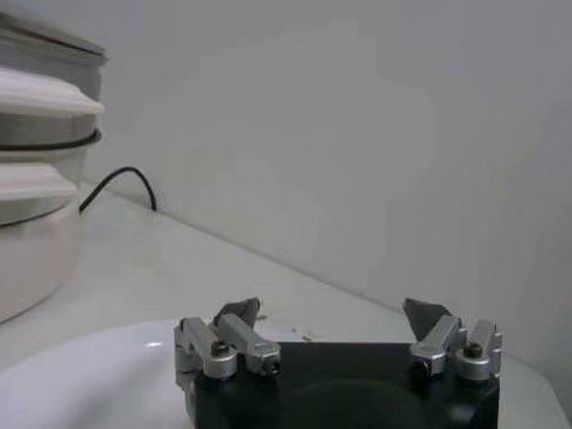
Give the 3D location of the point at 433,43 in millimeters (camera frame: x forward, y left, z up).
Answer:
(446, -179, 206)

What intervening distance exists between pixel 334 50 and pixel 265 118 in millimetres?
133

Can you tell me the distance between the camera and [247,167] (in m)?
0.574

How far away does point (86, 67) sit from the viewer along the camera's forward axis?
30.2cm

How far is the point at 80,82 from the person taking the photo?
0.303 metres

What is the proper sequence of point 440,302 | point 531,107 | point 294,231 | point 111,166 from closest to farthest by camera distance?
point 531,107 < point 440,302 < point 294,231 < point 111,166

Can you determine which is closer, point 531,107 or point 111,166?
point 531,107

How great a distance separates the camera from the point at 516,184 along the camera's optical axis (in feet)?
1.437

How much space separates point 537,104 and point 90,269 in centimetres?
53.7

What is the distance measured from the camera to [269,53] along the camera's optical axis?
53.4 centimetres

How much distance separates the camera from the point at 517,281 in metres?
0.458

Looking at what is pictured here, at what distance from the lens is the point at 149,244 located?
0.531m

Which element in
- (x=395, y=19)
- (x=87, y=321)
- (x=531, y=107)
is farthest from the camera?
(x=395, y=19)

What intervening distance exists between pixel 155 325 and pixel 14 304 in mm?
109

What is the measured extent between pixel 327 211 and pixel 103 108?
1.078 feet

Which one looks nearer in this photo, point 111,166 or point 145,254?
point 145,254

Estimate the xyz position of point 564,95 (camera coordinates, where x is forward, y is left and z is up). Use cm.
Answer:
(40.3, -31.3, 13.4)

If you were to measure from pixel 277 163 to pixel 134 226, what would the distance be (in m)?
0.228

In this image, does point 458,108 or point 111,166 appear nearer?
point 458,108

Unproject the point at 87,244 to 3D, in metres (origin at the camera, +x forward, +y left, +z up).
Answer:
(0.488, 0.243, -0.037)

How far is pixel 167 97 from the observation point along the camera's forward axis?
1.996ft

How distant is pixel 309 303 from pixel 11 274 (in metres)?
0.306

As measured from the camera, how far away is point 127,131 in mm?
648
